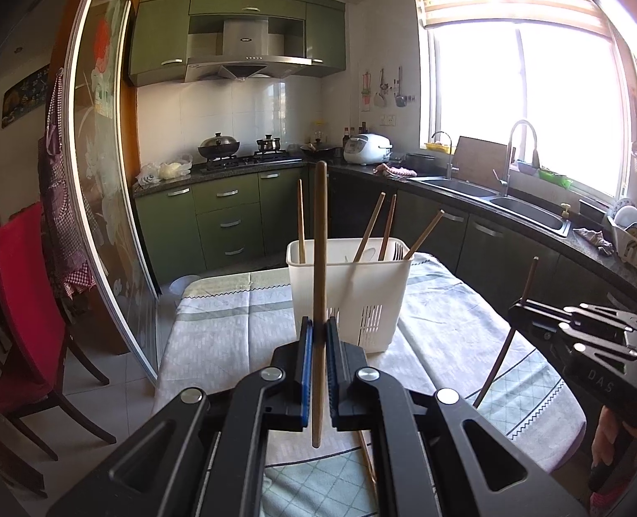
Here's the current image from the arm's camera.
Q1. distance from camera to the surface at column 288, row 414 in cm? A rough figure will do. Just the number.
A1. 6

Q2. Compare the surface at column 432, row 260 with the surface at column 386, row 205: which one is closer to the camera?
A2. surface at column 432, row 260

Q3. Hey, which is nearer the camera, the surface at column 381, row 384 or the surface at column 171, row 137?
A3. surface at column 381, row 384

Q4. Which is closer to the camera if you compare the surface at column 282, row 427 and the surface at column 376, row 360?
A4. surface at column 282, row 427

Q5. In three-dimensional space, how far apart are the surface at column 171, row 137 and the surface at column 282, row 427 in cm? A rough figure will do. Just the number.
A5. 225

